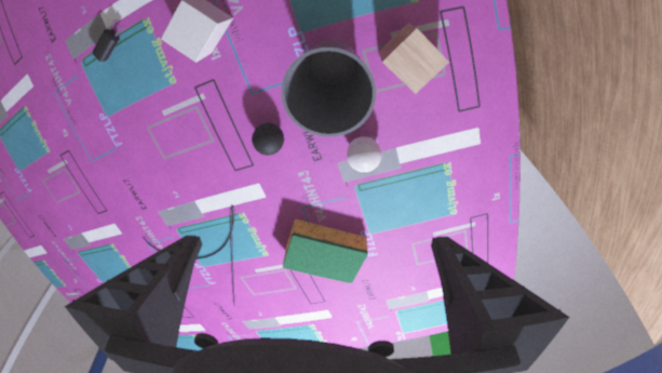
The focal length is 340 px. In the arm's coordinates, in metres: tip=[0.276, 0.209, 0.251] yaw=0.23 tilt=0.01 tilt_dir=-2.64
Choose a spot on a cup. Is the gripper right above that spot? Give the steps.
Cup: pixel (328, 90)
Where the gripper would land: (335, 54)
Offset right in the picture ≈ -0.007 m
Offset up in the picture ≈ -0.038 m
Picture right, in the arm's axes = (cos(yaw), sin(yaw)) = (cos(0.23), sin(0.23)) = (0.974, 0.228)
Picture up, in the arm's axes = (-sin(yaw), cos(yaw)) = (-0.228, 0.974)
Move = offset right · picture right + offset up · picture up = -0.007 · (0.974, 0.228) + (-0.038) · (-0.228, 0.974) = (0.002, -0.039) m
Goal = tip + move = (0.276, 0.209) + (0.002, -0.039) = (0.278, 0.170) m
Distance to move = √(0.002² + (-0.039)²) = 0.039 m
Lined up (within 0.02 m)? 0.039 ≥ 0.02, so no
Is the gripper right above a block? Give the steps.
Block: pixel (413, 57)
Where the gripper would land: (335, 54)
Offset right in the picture ≈ 0.078 m
Offset up in the picture ≈ 0.006 m
Picture right, in the arm's axes = (cos(yaw), sin(yaw)) = (cos(0.23), sin(0.23)) = (0.974, 0.228)
Picture up, in the arm's axes = (-sin(yaw), cos(yaw)) = (-0.228, 0.974)
Move = offset right · picture right + offset up · picture up = 0.078 · (0.974, 0.228) + 0.006 · (-0.228, 0.974) = (0.075, 0.024) m
Goal = tip + move = (0.276, 0.209) + (0.075, 0.024) = (0.351, 0.233) m
Distance to move = √(0.075² + 0.024²) = 0.079 m
Lined up (within 0.02 m)? 0.079 ≥ 0.02, so no
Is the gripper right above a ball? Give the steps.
Ball: pixel (364, 154)
Where the gripper would land: (335, 54)
Offset right in the picture ≈ 0.033 m
Offset up in the picture ≈ -0.108 m
Picture right, in the arm's axes = (cos(yaw), sin(yaw)) = (cos(0.23), sin(0.23)) = (0.974, 0.228)
Picture up, in the arm's axes = (-sin(yaw), cos(yaw)) = (-0.228, 0.974)
Move = offset right · picture right + offset up · picture up = 0.033 · (0.974, 0.228) + (-0.108) · (-0.228, 0.974) = (0.057, -0.098) m
Goal = tip + move = (0.276, 0.209) + (0.057, -0.098) = (0.333, 0.111) m
Distance to move = √(0.057² + (-0.098)²) = 0.113 m
Lined up (within 0.02 m)? 0.113 ≥ 0.02, so no
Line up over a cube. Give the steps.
Cube: pixel (196, 27)
Where the gripper would land: (335, 54)
Offset right in the picture ≈ -0.139 m
Offset up in the picture ≈ 0.046 m
Picture right, in the arm's axes = (cos(yaw), sin(yaw)) = (cos(0.23), sin(0.23)) = (0.974, 0.228)
Picture up, in the arm's axes = (-sin(yaw), cos(yaw)) = (-0.228, 0.974)
Move = offset right · picture right + offset up · picture up = -0.139 · (0.974, 0.228) + 0.046 · (-0.228, 0.974) = (-0.146, 0.013) m
Goal = tip + move = (0.276, 0.209) + (-0.146, 0.013) = (0.130, 0.222) m
Distance to move = √((-0.146)² + 0.013²) = 0.147 m
Lined up before the move (within 0.02 m)? 0.147 ≥ 0.02, so no
